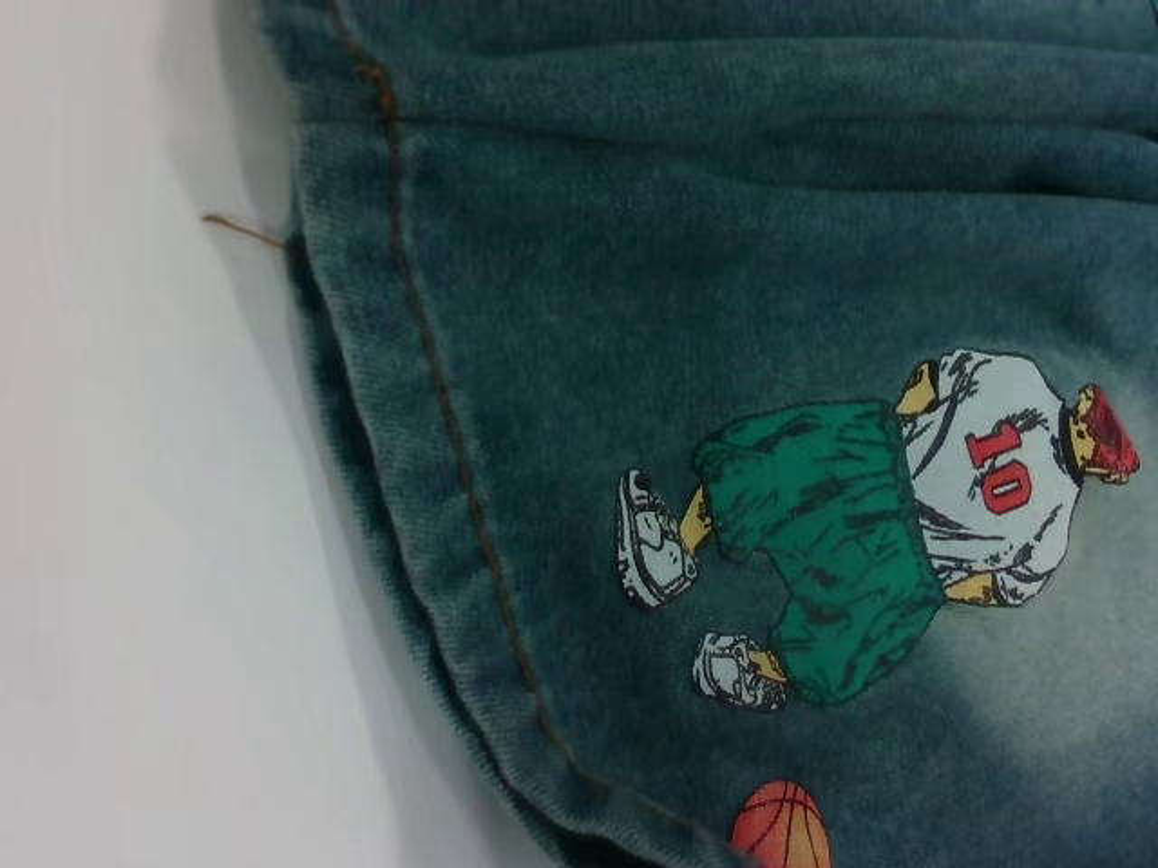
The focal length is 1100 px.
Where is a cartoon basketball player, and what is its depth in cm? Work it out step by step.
Position in the image: (887, 510)
Endpoints: (825, 403), (927, 622)
Size in the image = √((927 - 825)² + (622 - 403)²) = 242 px
Physical size ≈ 5.4 cm
Distance from the camera = focal length × physical size / size in the image = 1100 × 5.4 / 242 = 24.5 cm
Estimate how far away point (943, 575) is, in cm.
24.8
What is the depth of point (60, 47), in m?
0.162
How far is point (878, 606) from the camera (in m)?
0.235
